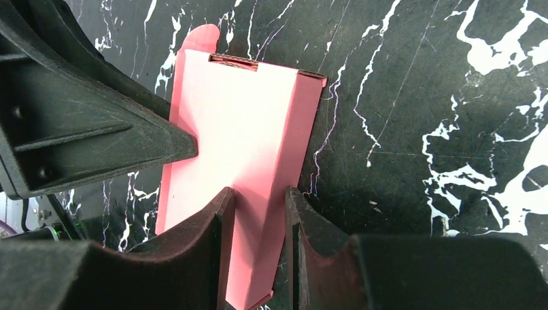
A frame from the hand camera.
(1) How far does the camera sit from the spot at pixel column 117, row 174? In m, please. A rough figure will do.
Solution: 0.15 m
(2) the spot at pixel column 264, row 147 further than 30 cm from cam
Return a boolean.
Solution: false
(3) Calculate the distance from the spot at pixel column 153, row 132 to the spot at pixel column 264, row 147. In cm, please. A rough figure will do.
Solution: 6 cm
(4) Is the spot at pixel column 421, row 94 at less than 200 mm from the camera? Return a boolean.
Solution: true
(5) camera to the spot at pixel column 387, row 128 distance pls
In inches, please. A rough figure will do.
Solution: 5 in
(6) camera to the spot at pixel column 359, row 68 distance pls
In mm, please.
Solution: 133 mm
